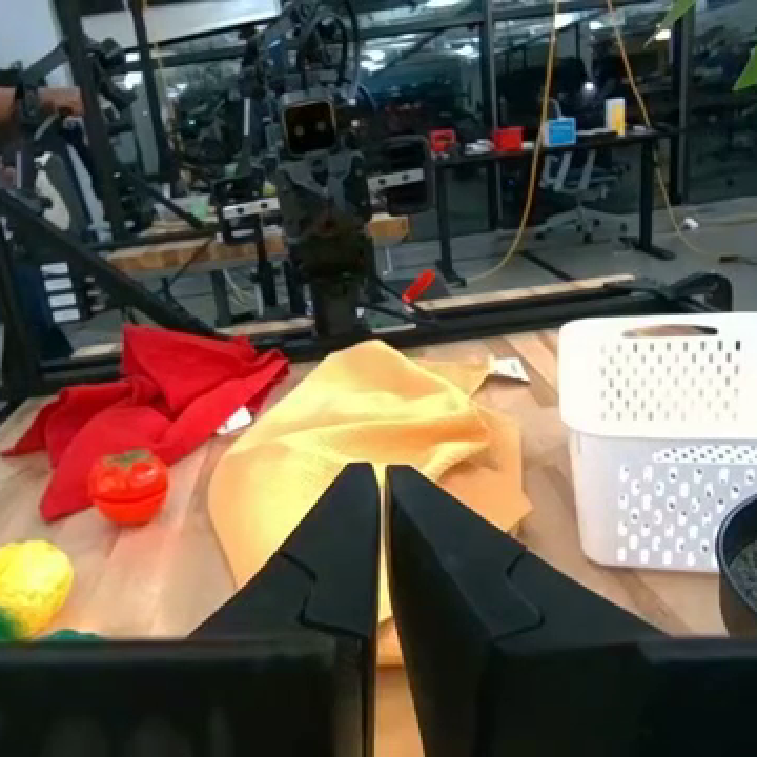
The real-world width of the round red plastic tomato @ (131, 476) is close to 5 cm.
The z-distance from the camera to the round red plastic tomato @ (131, 476) is 46 cm.
